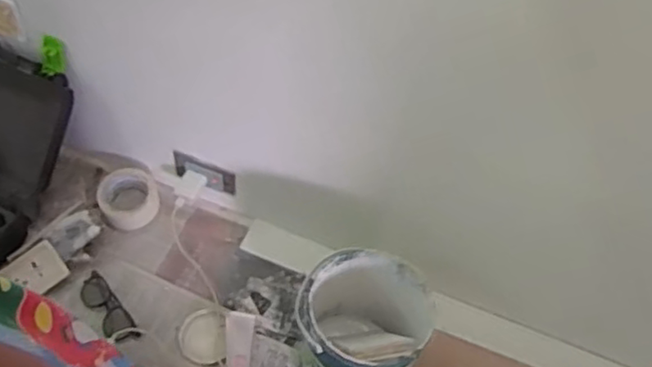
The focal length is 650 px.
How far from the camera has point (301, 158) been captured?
1.073 m

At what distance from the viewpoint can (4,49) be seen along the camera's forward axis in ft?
3.244

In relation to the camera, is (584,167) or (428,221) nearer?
(584,167)

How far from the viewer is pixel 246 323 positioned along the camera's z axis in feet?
3.446

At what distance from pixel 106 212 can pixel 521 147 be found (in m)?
0.700

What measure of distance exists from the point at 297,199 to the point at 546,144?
17.09 inches

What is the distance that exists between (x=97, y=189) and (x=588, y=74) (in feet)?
2.686

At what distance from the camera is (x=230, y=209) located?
115.5 centimetres

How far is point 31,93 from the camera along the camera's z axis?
1.022m

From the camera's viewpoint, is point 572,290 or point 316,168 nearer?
point 572,290

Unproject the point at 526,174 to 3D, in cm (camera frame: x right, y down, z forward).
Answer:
(28.1, -1.3, 90.9)

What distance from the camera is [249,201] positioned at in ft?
3.744

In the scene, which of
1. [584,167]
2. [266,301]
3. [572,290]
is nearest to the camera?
[584,167]

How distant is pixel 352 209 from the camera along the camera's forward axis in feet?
3.569

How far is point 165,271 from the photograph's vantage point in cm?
109.9

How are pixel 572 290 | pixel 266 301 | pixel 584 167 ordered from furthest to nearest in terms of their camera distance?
pixel 266 301 > pixel 572 290 > pixel 584 167

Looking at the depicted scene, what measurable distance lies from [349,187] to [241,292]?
249 mm

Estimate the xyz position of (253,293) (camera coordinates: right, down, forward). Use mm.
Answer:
(-120, 183, 1074)

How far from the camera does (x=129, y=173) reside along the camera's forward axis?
45.59 inches

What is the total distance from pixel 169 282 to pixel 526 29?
68.6 cm

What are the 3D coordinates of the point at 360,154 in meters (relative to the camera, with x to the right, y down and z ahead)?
(0.055, -0.046, 1.028)

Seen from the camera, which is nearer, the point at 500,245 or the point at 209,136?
the point at 500,245

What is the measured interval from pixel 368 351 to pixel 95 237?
523mm
